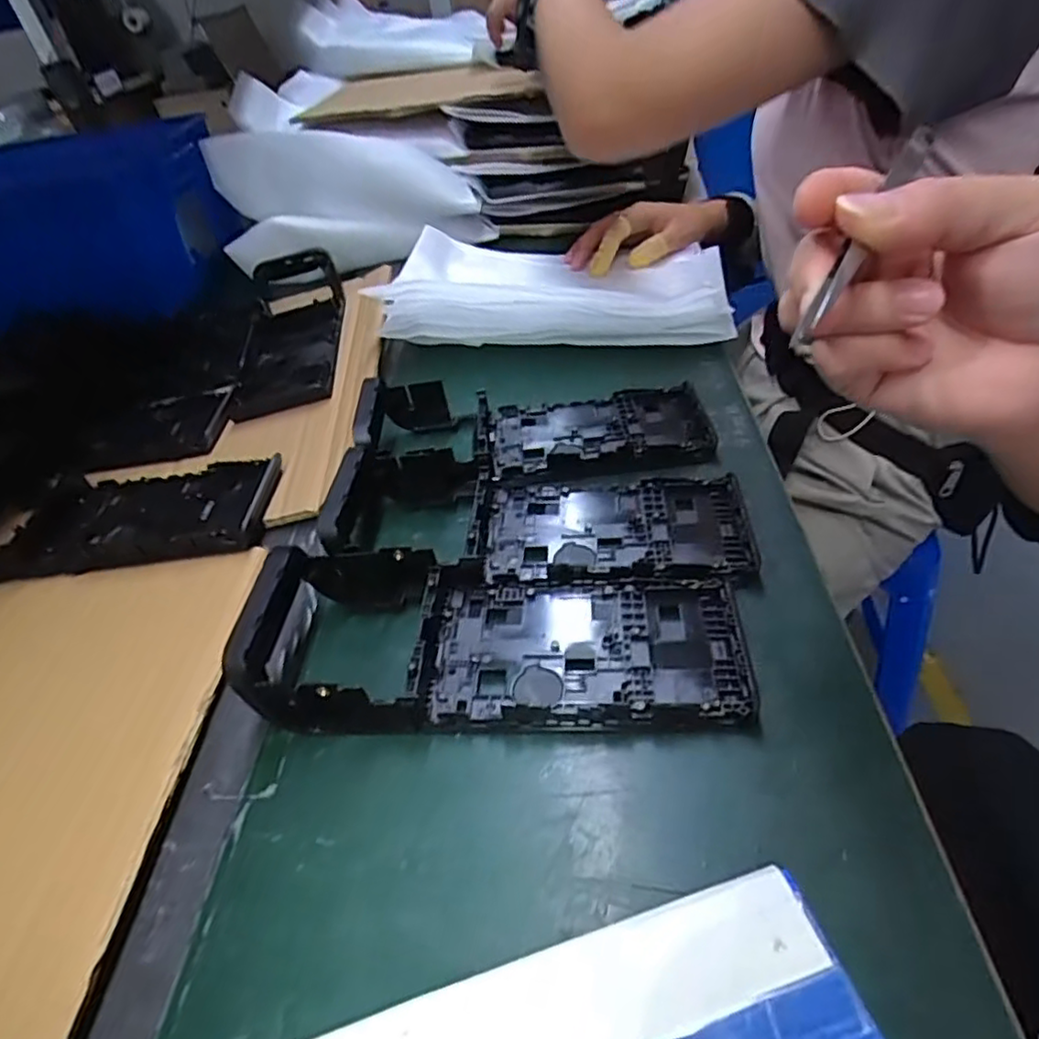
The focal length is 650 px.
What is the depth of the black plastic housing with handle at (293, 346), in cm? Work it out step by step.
Endpoints: (308, 251), (278, 412)
True span ≈ 14.0 cm
Span in pixels = √((308 − 278)² + (412 − 251)²) = 164 px
Depth = focal length × true span ÷ span in pixels = 650 × 14.0 ÷ 164 = 55.5 cm
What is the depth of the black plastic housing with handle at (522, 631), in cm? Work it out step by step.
Endpoints: (229, 638), (748, 652)
True span ≈ 23.5 cm
Span in pixels = √((748 − 229)² + (652 − 638)²) = 519 px
Depth = focal length × true span ÷ span in pixels = 650 × 23.5 ÷ 519 = 29.4 cm
